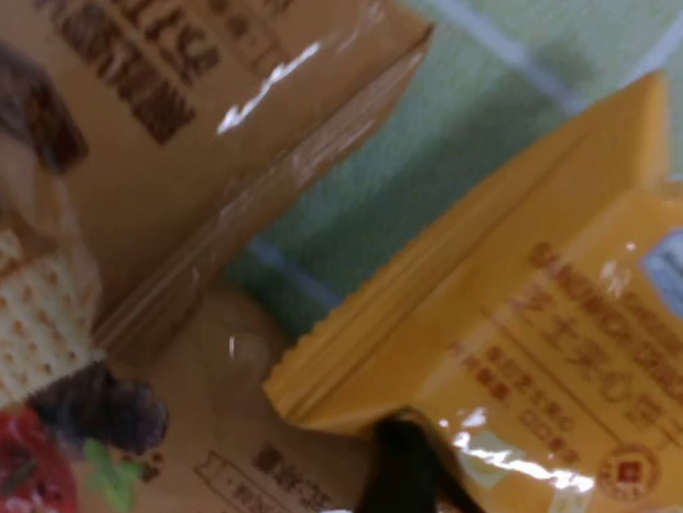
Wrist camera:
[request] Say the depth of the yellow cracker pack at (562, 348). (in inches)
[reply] 4.2 in.
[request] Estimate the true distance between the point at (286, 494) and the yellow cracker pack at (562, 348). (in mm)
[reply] 47 mm.
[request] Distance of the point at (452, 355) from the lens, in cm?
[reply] 10.7 cm.
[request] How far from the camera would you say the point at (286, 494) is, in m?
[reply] 0.122 m.
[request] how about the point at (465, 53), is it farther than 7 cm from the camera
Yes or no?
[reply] Yes.
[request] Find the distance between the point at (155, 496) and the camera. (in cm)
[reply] 12.1 cm.
